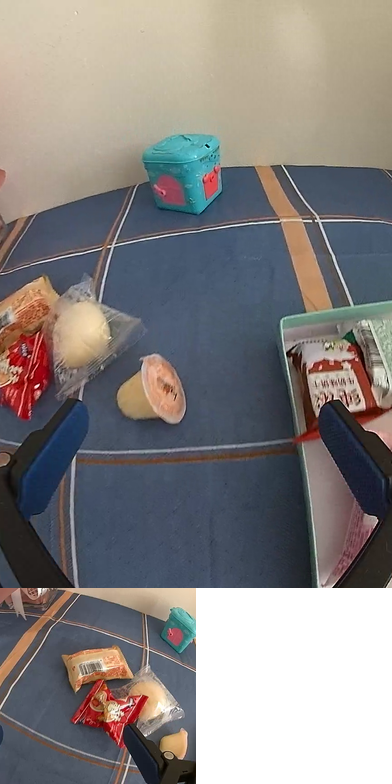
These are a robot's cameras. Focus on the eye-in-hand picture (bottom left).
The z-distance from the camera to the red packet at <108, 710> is 16 centimeters.
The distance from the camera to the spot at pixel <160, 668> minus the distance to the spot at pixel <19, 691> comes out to 8 centimeters.
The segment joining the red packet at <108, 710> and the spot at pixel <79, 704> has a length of 6 centimeters.
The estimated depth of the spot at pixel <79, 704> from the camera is 21 centimeters.
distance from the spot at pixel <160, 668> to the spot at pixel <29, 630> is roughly 27 centimeters
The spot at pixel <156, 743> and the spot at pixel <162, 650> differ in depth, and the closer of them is the spot at pixel <156, 743>.
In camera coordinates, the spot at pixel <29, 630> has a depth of 25 centimeters.
